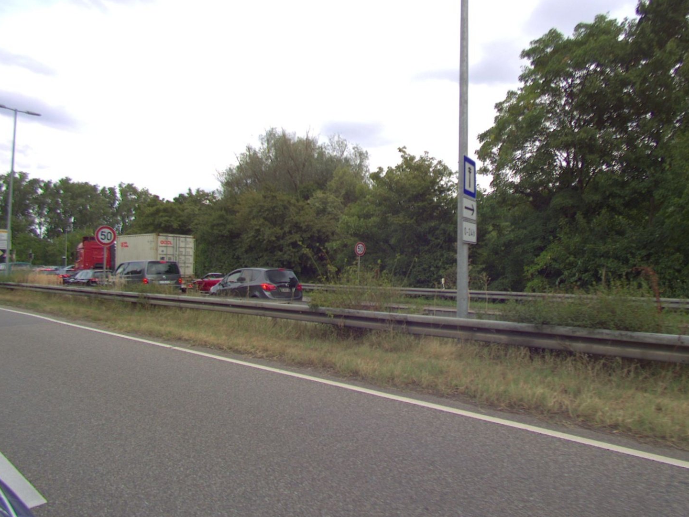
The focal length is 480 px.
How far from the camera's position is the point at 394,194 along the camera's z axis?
32.2 meters

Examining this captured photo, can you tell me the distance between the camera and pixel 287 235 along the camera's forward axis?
128ft

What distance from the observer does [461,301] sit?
708 cm

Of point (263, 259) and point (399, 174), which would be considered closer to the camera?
point (399, 174)

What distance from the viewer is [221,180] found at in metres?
62.0

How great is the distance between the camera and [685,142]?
58.1ft

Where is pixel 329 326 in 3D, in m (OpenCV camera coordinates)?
(-0.27, 1.24, 8.94)

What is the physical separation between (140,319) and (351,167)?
4516 centimetres

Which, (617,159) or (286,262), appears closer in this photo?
(617,159)

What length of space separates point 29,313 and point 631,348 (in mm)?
18546

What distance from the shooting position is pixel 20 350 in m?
9.22

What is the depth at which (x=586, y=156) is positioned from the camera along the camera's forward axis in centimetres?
2179

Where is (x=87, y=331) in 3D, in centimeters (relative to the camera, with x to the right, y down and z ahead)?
(-619, 171, 1206)

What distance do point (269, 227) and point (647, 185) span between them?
27450 mm

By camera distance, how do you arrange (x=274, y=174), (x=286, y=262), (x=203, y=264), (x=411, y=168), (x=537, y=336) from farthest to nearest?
(x=274, y=174)
(x=203, y=264)
(x=286, y=262)
(x=411, y=168)
(x=537, y=336)

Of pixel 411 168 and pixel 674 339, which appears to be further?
pixel 411 168

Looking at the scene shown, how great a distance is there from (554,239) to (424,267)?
759 cm

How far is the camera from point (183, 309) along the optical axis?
12970mm

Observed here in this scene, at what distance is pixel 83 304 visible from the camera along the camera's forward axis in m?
19.4

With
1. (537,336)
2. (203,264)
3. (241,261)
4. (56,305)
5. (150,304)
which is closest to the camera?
(537,336)

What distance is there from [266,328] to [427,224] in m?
20.0

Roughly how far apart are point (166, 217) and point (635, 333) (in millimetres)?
65773

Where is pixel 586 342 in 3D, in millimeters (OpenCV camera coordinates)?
(2837, 956, 5396)
